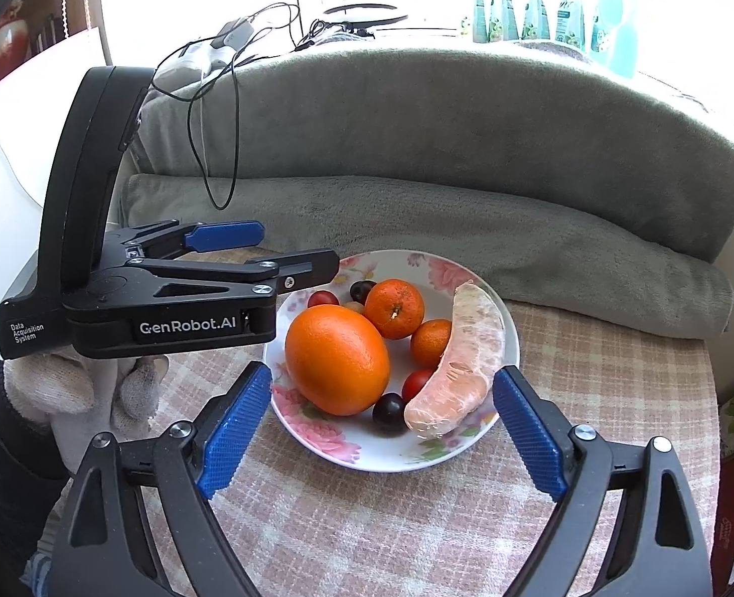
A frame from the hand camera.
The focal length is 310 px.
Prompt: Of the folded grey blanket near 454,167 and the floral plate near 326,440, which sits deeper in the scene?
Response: the folded grey blanket

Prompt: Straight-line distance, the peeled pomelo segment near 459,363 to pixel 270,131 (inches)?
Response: about 11.2 inches

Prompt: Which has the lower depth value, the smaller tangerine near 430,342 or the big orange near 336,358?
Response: the big orange

